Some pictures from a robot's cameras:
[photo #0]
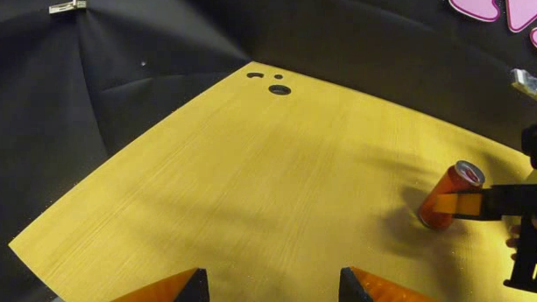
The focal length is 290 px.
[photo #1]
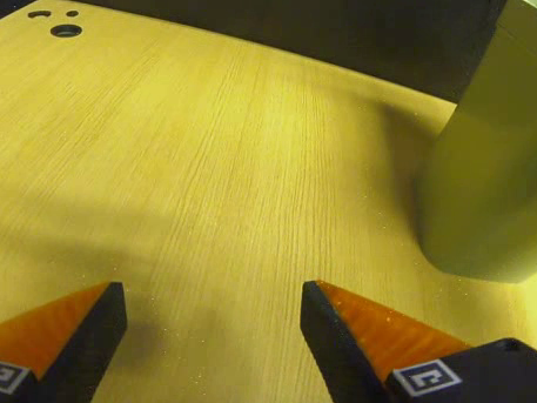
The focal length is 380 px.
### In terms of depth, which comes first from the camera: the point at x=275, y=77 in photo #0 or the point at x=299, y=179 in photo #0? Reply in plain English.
The point at x=299, y=179 in photo #0 is nearer.

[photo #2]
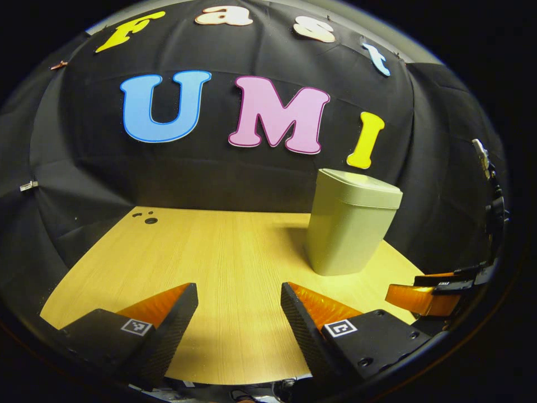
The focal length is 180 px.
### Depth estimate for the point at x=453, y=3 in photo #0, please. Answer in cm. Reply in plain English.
39.0 cm, roughly.

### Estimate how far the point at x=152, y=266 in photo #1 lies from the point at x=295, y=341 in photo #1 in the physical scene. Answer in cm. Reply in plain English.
About 13.2 cm.

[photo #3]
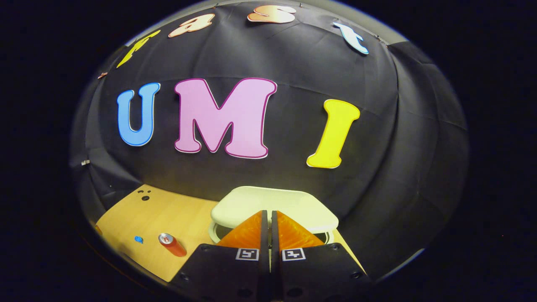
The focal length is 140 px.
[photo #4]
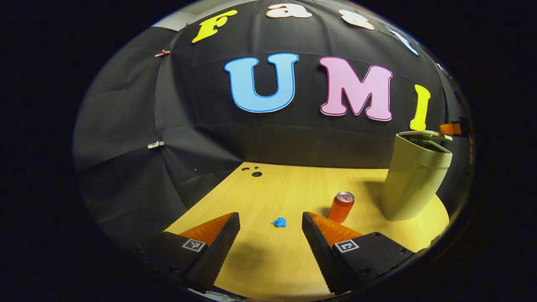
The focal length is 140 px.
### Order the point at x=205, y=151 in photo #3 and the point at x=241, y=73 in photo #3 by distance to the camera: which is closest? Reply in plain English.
Pretty sure it's the point at x=241, y=73 in photo #3.

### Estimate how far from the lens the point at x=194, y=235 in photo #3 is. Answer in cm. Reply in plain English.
37.4 cm, roughly.

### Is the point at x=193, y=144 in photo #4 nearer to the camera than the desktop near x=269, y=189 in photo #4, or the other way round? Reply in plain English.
It's the desktop near x=269, y=189 in photo #4.

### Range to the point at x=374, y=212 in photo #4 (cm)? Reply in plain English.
Close to 30.7 cm.

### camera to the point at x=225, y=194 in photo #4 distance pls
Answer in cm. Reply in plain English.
It's 49.0 cm away.

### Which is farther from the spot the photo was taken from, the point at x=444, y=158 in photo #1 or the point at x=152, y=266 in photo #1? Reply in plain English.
The more distant is the point at x=444, y=158 in photo #1.

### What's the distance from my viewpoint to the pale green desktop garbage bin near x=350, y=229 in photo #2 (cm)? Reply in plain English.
The camera is 35.6 cm from the pale green desktop garbage bin near x=350, y=229 in photo #2.

